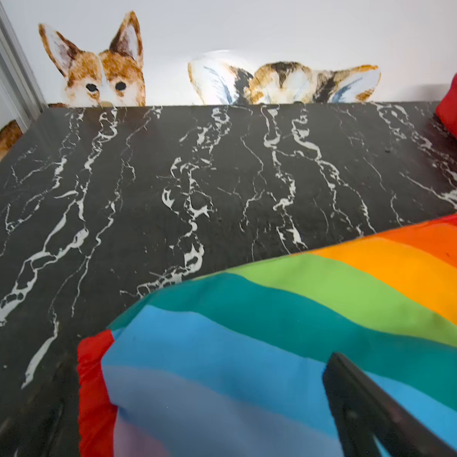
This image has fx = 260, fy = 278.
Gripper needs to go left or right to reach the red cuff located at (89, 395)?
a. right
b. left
b. left
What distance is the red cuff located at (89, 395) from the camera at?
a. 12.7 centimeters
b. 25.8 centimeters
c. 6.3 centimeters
a. 12.7 centimeters
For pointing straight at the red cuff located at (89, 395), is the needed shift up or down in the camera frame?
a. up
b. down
b. down
